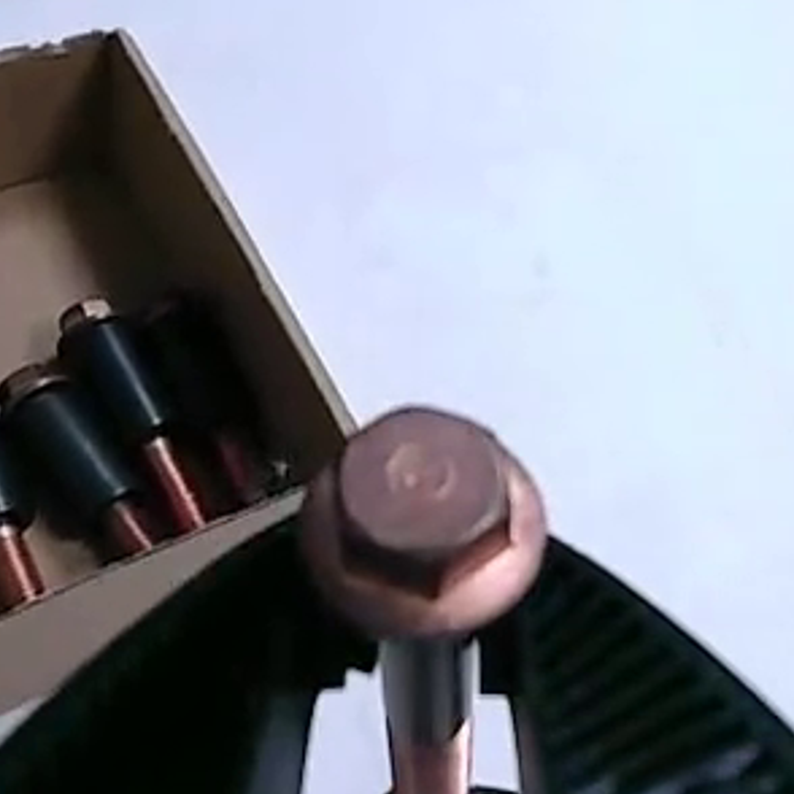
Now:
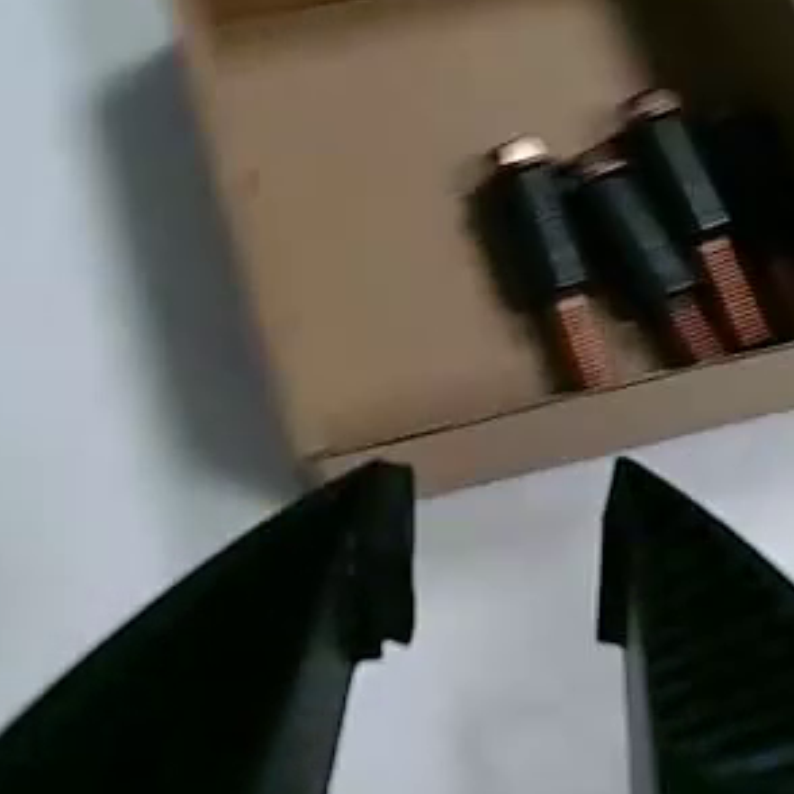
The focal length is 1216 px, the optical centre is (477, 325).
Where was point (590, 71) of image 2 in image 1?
[36, 287]
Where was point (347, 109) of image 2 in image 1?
out of view
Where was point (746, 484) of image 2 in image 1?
hidden
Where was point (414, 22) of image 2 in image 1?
out of view
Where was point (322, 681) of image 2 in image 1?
on the gripper
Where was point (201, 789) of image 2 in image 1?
on the gripper
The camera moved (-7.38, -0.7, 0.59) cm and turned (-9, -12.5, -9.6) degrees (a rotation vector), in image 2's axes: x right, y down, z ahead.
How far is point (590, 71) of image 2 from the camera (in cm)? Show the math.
Match in image 1: (36, 287)
Lens distortion: small
With the camera's turn undone = (36, 287) rotated by (9, 12.5, 9.6) degrees = (339, 51)
Parallax in x = 339 - 590 = -251 px
Pixels from centre = 339 - 477 = -138 px
Depth = (focal length * move right - pixels from centre * move ahead) / parallax = (1216 * (-7.38) - (-138) * 0.59) / (-251) = (-8974.08 - (-81.42)) / (-251) = -8892.66 / (-251) = 35.4 cm
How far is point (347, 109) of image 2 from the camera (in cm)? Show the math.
Match in image 1: out of view, so can't triangulate
Estimated depth: about 34.8 cm
